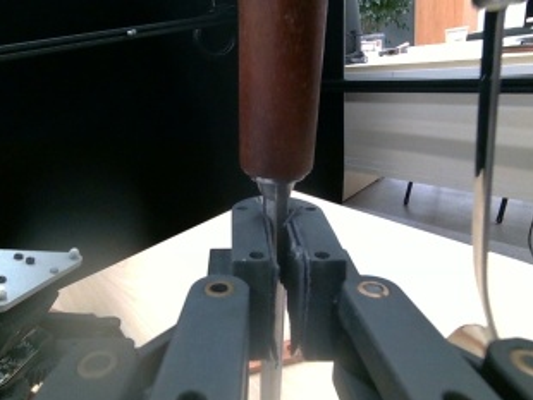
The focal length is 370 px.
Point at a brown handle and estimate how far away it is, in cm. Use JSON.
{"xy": [282, 24], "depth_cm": 7.7}
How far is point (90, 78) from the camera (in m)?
1.238
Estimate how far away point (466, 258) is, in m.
0.450
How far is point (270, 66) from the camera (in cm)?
8.0
